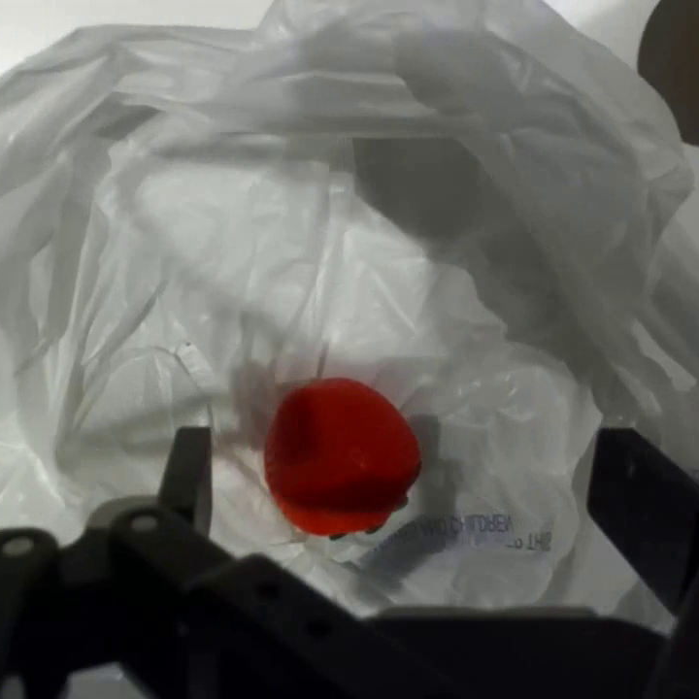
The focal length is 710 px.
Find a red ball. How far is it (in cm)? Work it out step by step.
Position in the image: (342, 459)
Edges: (264, 457), (419, 457)
Size in the image = 419 - 264 = 155 px
Real size ≈ 4.5 cm
Depth = focal length × real size / size in the image = 710 × 4.5 / 155 = 20.6 cm
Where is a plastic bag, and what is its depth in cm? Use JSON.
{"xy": [355, 192], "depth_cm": 21.1}
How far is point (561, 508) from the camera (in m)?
0.236
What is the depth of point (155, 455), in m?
0.227
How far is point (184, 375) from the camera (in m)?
0.223
